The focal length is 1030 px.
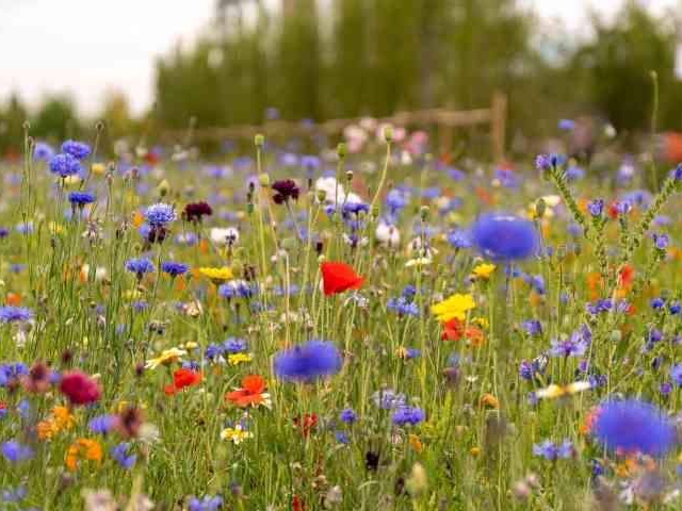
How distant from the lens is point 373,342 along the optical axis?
2.53 metres

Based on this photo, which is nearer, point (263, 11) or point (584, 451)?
point (584, 451)

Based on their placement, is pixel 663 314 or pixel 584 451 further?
pixel 663 314

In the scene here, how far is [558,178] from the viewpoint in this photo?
227 cm

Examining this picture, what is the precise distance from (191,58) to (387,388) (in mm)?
15493

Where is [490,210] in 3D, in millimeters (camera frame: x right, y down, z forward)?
(795, -240, 5460)

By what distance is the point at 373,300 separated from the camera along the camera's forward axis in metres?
2.81

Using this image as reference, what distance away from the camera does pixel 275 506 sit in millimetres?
2025

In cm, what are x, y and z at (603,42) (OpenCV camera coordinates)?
(367, -298, 1436)

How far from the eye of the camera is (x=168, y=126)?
1768cm

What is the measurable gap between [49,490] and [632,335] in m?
1.74

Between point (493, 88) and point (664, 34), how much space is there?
2435mm

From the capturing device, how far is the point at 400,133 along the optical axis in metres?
5.57

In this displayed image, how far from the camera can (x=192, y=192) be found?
13.2 ft

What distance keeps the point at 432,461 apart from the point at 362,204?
2.80 ft

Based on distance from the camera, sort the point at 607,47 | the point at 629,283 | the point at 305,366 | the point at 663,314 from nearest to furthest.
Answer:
the point at 305,366, the point at 663,314, the point at 629,283, the point at 607,47

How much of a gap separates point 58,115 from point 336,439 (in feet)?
59.1

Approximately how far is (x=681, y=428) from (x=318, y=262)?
1020mm

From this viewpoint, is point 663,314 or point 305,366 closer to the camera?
point 305,366

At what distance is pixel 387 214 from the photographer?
158 inches

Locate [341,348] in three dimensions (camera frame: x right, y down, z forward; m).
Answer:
(0.00, 0.23, 2.50)

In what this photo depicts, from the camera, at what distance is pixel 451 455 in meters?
2.22

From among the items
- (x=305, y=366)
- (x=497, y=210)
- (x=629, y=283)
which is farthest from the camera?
(x=497, y=210)
